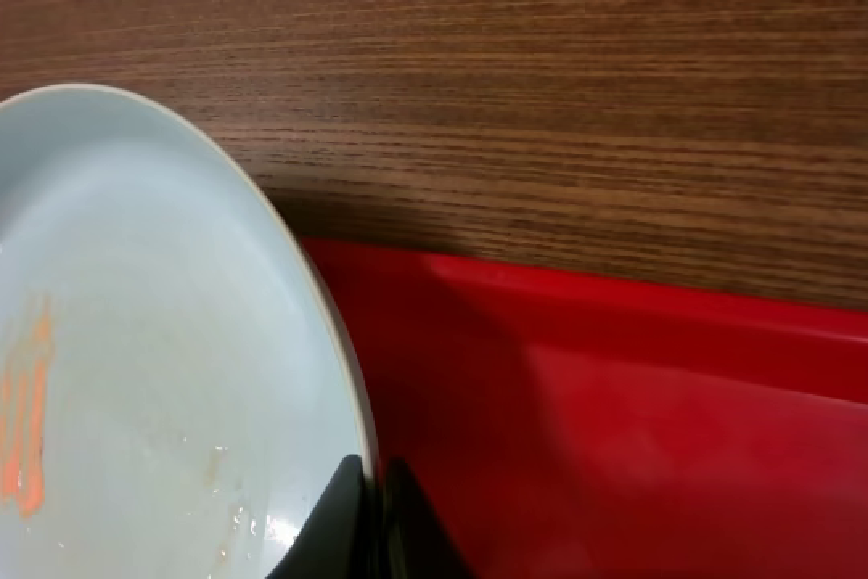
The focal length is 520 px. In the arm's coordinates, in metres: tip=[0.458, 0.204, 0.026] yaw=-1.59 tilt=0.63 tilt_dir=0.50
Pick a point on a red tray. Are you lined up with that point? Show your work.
Red tray: at (638, 427)
Going straight down, the gripper lands at: (419, 448)
Error right in the picture ≈ 0.047 m
Error up in the picture ≈ 0.008 m
Picture right, in the arm's axes = (cos(yaw), sin(yaw)) = (cos(-1.59), sin(-1.59)) = (-0.019, -1.000)
Picture up, in the arm's axes = (-sin(yaw), cos(yaw)) = (1.000, -0.019)
Move = error right × picture right + error up × picture up = 0.047 × (-0.019, -1.000) + 0.008 × (1.000, -0.019) = (0.007, -0.047) m
Goal = tip + move = (0.458, 0.204) + (0.007, -0.047) = (0.465, 0.157) m
Length of the move = √(0.007² + (-0.047)²) = 0.048 m
Lined up (within 0.02 m)? 0.048 ≥ 0.02, so no
